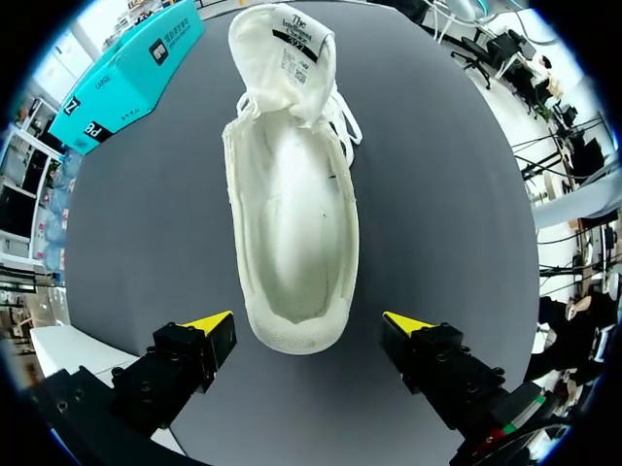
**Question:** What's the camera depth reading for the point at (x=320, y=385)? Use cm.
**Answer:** 17.7 cm

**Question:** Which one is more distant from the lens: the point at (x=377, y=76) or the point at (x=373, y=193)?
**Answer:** the point at (x=377, y=76)

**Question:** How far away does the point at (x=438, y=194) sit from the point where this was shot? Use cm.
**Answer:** 20.8 cm

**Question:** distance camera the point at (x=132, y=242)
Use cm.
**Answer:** 20.1 cm

